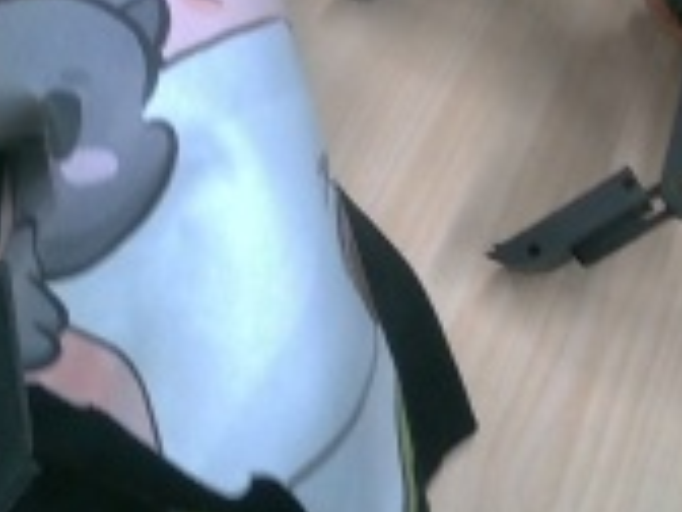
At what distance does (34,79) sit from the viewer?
0.418ft

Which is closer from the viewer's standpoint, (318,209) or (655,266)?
(318,209)

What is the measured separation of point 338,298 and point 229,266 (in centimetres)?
1.9

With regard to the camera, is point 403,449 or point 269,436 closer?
point 269,436

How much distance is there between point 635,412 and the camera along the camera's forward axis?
226mm

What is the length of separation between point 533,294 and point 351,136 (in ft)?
0.213

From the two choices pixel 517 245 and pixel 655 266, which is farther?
pixel 655 266

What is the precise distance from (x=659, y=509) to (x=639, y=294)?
59 millimetres

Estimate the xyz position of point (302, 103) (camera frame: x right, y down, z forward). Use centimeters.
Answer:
(-0.6, -2.5, 14.6)

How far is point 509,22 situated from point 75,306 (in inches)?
7.50

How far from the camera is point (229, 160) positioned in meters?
0.133

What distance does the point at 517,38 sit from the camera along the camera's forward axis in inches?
10.78

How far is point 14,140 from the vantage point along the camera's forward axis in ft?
0.444

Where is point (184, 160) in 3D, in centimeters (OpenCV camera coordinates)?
(-2.3, -1.4, 13.0)

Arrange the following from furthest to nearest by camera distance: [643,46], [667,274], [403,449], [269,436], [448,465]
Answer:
[643,46]
[667,274]
[448,465]
[403,449]
[269,436]

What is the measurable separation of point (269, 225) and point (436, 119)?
0.419 ft

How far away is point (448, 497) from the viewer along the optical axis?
202mm

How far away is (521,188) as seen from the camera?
0.814 feet

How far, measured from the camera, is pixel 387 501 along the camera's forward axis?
0.139 m

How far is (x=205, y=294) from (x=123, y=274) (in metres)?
0.012

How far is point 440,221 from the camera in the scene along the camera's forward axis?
0.236m

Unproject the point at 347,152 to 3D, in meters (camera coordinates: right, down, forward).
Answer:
(0.002, -0.028, 0.238)

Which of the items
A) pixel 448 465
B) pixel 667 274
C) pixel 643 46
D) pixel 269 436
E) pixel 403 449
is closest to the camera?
pixel 269 436
